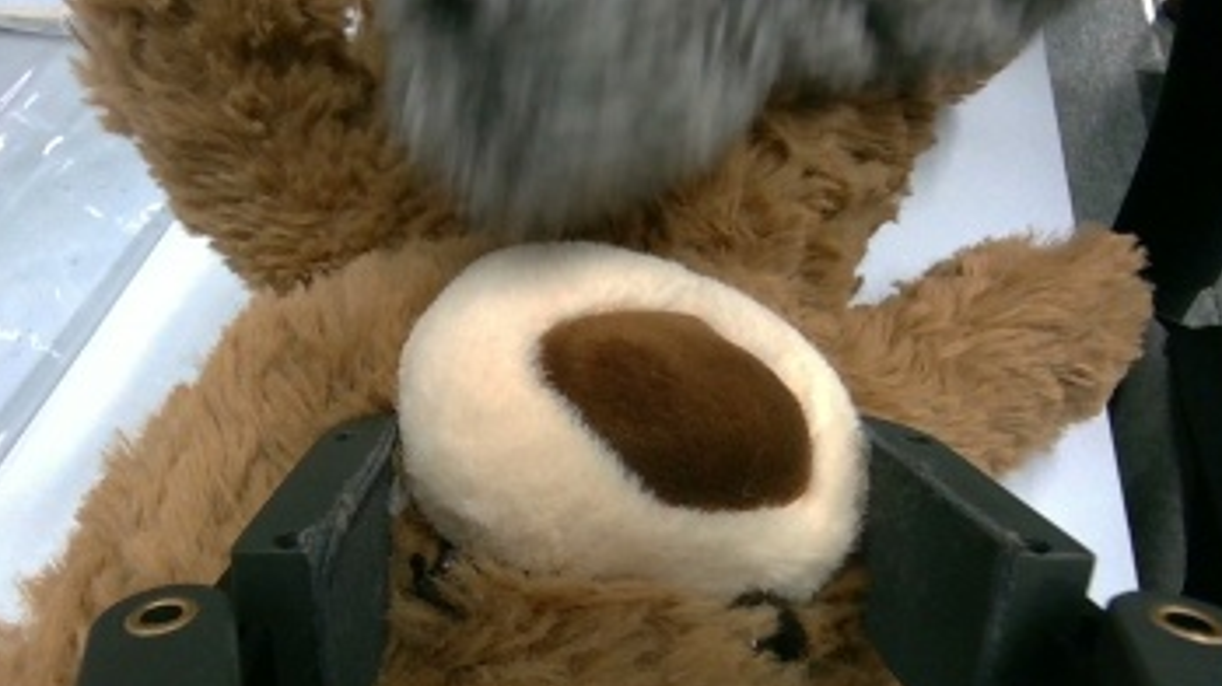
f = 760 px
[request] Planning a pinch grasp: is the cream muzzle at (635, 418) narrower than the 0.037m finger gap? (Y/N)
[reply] N
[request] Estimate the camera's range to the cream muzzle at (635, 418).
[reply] 0.09m
